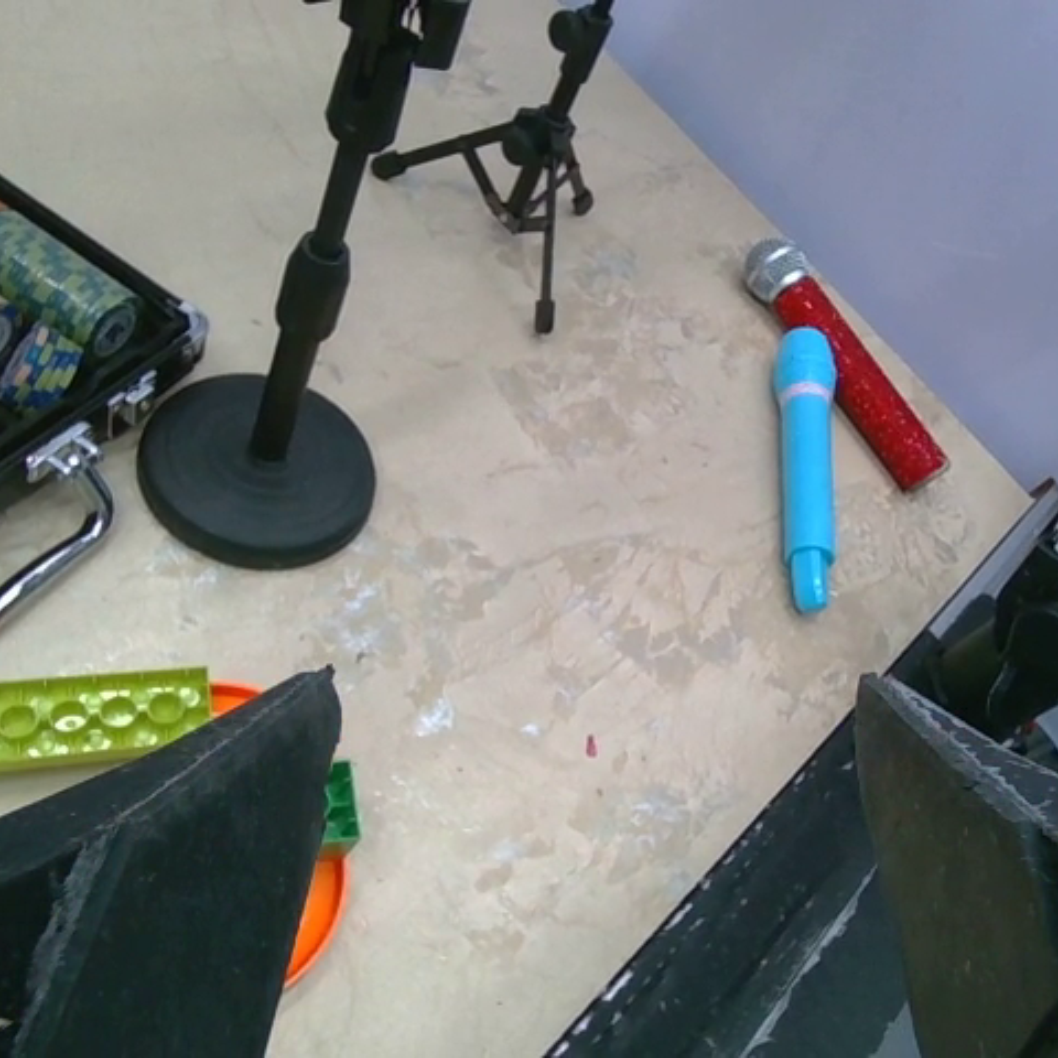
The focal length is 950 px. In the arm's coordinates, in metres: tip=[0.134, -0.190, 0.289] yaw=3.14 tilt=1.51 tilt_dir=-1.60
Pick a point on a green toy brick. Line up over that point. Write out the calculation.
Green toy brick: pixel (62, 721)
Going straight down, the gripper lands at: (285, 1027)
Gap right in the image ≈ -0.105 m
Gap up in the image ≈ 0.090 m
Image right, in the arm's axes = (cos(yaw), sin(yaw)) = (cos(3.14), sin(3.14)) = (-1.000, 0.002)
Image up, in the arm's axes = (-sin(yaw), cos(yaw)) = (-0.002, -1.000)
Move = gap right * image right + gap up * image up = -0.105 * (-1.000, 0.002) + 0.090 * (-0.002, -1.000) = (0.105, -0.090) m
New position = tip + move = (0.134, -0.190) + (0.105, -0.090) = (0.239, -0.280) m
Length of the move = sqrt(0.105^2 + (-0.090)^2) = 0.138 m
Lined up already (within 0.02 m)? 0.138 >= 0.02, so no
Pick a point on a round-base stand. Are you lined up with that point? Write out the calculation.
Round-base stand: pixel (261, 452)
Going straight down, the gripper lands at: (285, 1027)
Gap right in the image ≈ -0.069 m
Gap up in the image ≈ 0.236 m
Image right, in the arm's axes = (cos(yaw), sin(yaw)) = (cos(3.14), sin(3.14)) = (-1.000, 0.002)
Image up, in the arm's axes = (-sin(yaw), cos(yaw)) = (-0.002, -1.000)
Move = gap right * image right + gap up * image up = -0.069 * (-1.000, 0.002) + 0.236 * (-0.002, -1.000) = (0.069, -0.236) m
New position = tip + move = (0.134, -0.190) + (0.069, -0.236) = (0.203, -0.426) m
Length of the move = sqrt(0.069^2 + (-0.236)^2) = 0.246 m
Lined up (within 0.02 m)? 0.246 >= 0.02, so no
